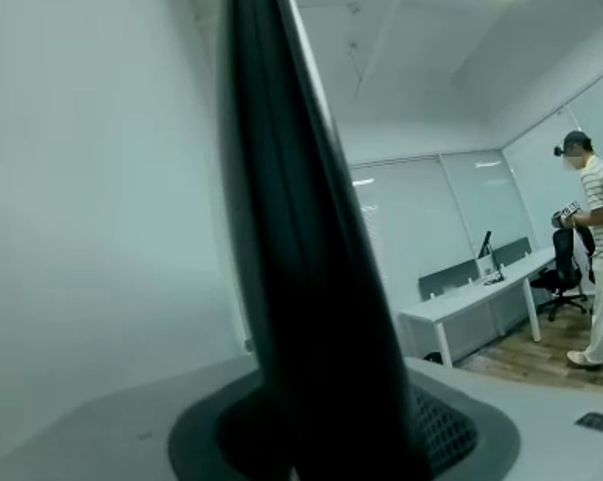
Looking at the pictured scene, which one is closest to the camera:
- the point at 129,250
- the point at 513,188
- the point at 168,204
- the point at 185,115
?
the point at 129,250

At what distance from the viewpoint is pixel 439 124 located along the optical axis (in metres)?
2.417

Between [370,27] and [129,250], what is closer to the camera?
[129,250]

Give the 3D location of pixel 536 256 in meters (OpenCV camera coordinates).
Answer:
(2.711, 0.206, 1.900)

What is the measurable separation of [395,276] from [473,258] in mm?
976

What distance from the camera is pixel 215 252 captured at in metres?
1.268

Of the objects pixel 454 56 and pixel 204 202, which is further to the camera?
pixel 454 56

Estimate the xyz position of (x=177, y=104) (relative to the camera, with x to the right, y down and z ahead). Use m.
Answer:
(-0.657, -0.687, 1.076)

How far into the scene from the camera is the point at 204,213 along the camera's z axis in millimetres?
1252

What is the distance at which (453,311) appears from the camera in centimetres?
149.2

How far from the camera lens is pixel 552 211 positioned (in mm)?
1888

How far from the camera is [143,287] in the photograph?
0.612m

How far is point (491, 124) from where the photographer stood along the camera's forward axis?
2.390 m

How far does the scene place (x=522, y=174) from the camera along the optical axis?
219.3 centimetres

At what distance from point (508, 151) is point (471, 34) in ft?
5.334

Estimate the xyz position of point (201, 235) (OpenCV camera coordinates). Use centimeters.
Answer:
(-49.3, -2.6, 114.2)

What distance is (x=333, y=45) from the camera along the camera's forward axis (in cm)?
198.2

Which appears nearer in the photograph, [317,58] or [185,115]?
[185,115]

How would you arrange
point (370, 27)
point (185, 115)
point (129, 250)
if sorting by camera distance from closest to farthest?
point (129, 250), point (185, 115), point (370, 27)

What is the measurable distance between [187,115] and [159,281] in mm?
982

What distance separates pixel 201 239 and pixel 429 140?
8.612 feet

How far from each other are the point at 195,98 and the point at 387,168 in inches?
74.52

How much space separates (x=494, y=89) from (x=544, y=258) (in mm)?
2340
